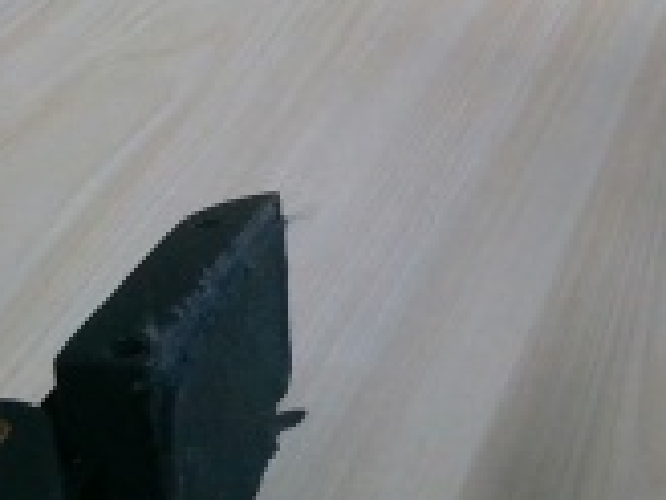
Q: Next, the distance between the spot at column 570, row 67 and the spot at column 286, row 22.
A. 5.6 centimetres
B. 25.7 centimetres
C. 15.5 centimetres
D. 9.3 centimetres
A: D. 9.3 centimetres
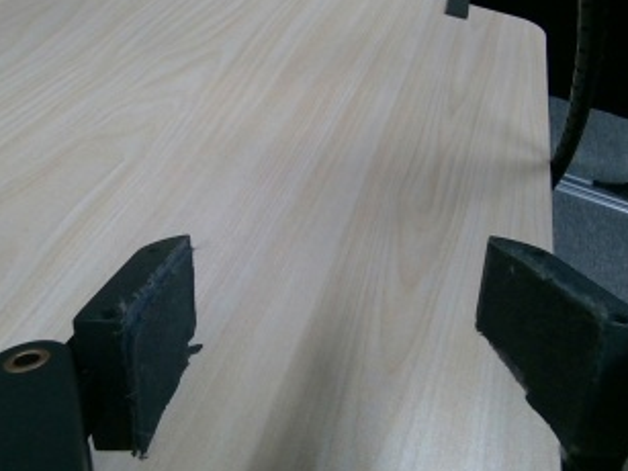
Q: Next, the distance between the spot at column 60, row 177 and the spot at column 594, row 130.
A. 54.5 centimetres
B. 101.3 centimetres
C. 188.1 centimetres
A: C. 188.1 centimetres
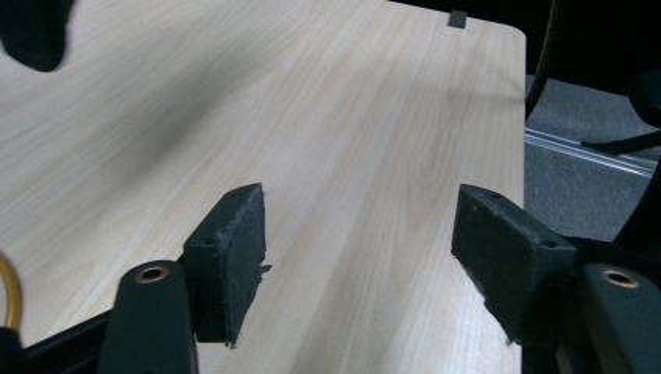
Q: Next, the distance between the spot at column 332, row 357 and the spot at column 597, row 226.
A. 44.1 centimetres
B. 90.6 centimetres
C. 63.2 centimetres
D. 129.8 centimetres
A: D. 129.8 centimetres
